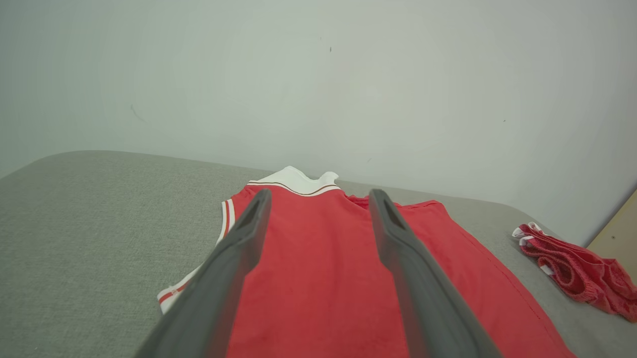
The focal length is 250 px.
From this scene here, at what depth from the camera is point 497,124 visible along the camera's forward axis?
69.9cm

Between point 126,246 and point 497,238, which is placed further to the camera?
point 497,238

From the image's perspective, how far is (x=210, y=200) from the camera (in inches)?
12.75

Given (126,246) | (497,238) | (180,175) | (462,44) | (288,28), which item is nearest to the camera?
(126,246)

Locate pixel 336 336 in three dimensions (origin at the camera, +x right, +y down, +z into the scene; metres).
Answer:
(0.015, 0.132, 0.207)

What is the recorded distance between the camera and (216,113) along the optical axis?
1.782 ft

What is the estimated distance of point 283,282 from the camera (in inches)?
9.31

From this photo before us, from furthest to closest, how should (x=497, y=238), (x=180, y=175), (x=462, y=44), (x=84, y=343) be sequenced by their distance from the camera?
1. (x=462, y=44)
2. (x=497, y=238)
3. (x=180, y=175)
4. (x=84, y=343)

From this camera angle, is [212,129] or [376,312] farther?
[212,129]

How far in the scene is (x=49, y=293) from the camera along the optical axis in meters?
0.178

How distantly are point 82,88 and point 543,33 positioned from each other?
3.619ft

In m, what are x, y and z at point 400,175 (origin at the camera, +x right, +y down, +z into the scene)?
(0.238, -0.009, 0.718)

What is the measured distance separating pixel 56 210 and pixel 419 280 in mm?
365

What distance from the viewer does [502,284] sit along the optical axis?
0.313 meters

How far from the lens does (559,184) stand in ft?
2.851

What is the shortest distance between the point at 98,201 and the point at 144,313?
0.174 m

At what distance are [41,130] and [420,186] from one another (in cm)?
95.5

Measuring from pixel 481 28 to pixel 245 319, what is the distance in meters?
0.756

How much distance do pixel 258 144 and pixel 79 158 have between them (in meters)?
0.327

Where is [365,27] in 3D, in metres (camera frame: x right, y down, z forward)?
(0.101, -0.331, 0.520)

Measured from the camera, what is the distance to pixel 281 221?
300mm

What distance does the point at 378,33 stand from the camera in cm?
53.0
